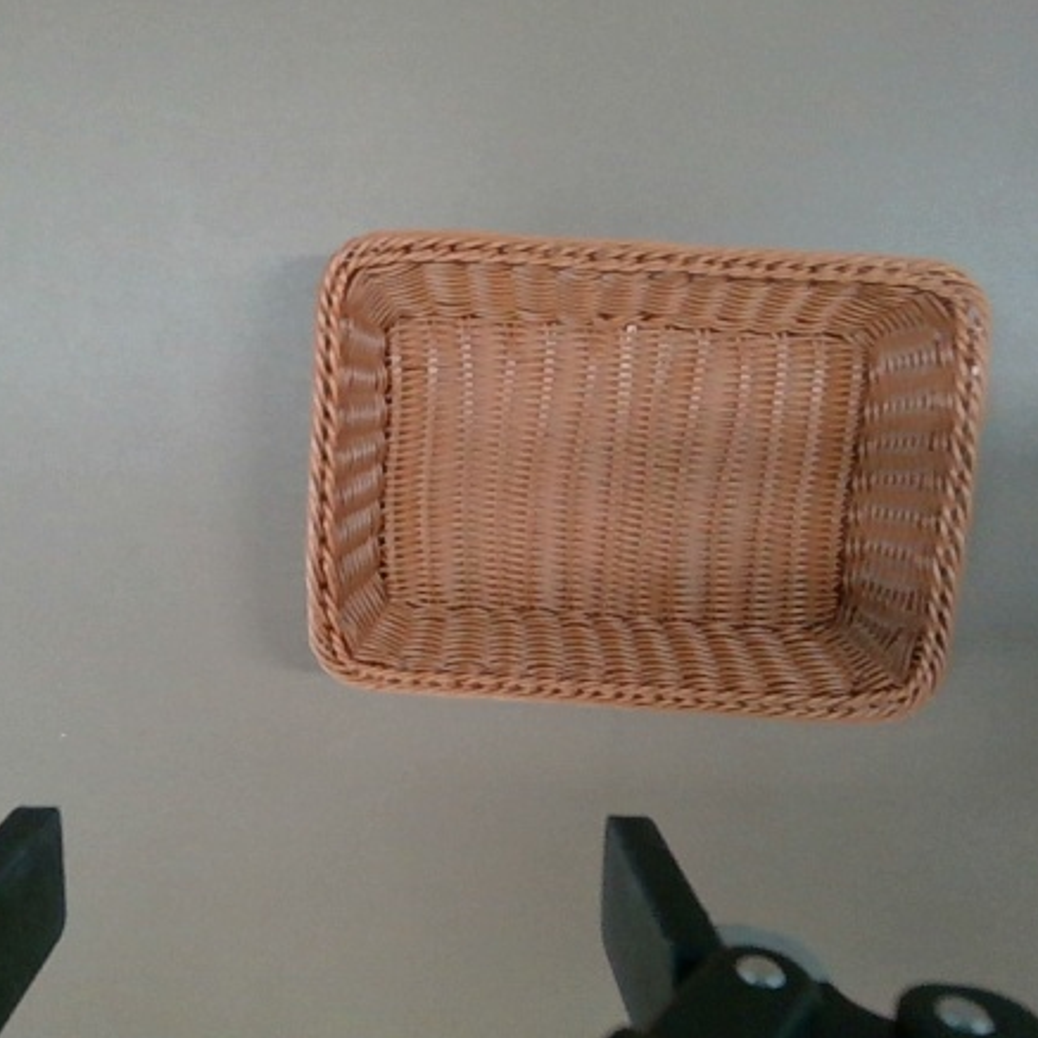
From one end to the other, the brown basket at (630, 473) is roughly three hundred forty-three millimetres.
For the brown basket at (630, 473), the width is two hundred forty-four millimetres.
